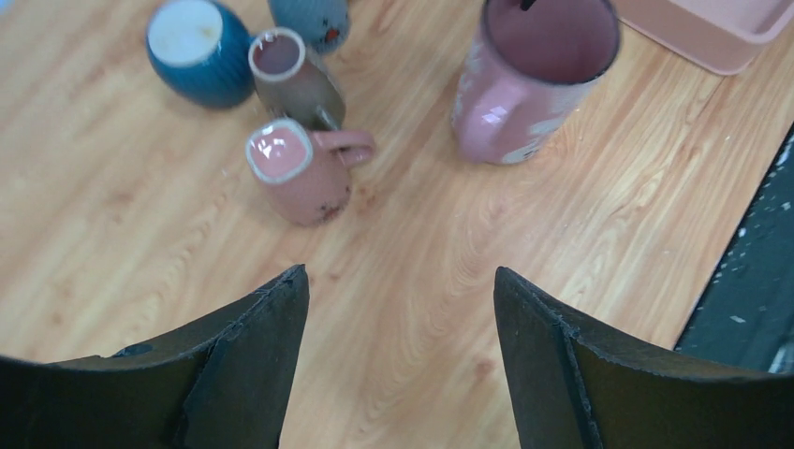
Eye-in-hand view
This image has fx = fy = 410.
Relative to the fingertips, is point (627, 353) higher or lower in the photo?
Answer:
Lower
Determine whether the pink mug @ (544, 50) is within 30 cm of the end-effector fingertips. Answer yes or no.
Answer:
Yes
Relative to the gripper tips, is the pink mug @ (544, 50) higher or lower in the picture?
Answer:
Higher
